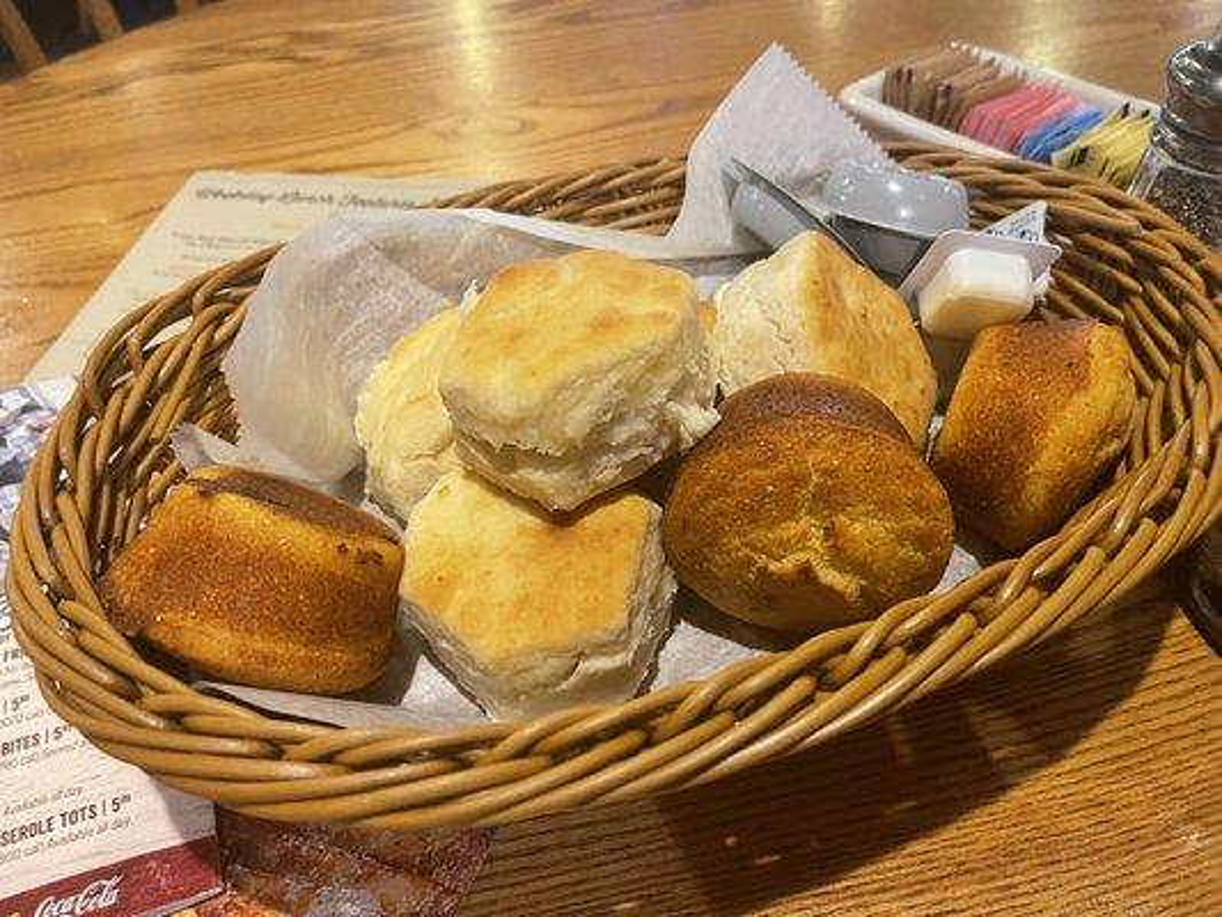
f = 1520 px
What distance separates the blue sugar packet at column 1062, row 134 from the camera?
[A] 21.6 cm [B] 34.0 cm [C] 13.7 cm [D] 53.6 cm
D
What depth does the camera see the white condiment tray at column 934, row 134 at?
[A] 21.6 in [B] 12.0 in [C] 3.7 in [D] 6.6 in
A
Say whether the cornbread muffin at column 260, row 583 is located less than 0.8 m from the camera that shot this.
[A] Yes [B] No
A
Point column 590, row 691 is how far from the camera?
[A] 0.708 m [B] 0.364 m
B
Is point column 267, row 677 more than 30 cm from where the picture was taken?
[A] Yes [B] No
A
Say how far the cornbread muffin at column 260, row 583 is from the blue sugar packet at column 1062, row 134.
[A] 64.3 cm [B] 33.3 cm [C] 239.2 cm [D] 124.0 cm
B
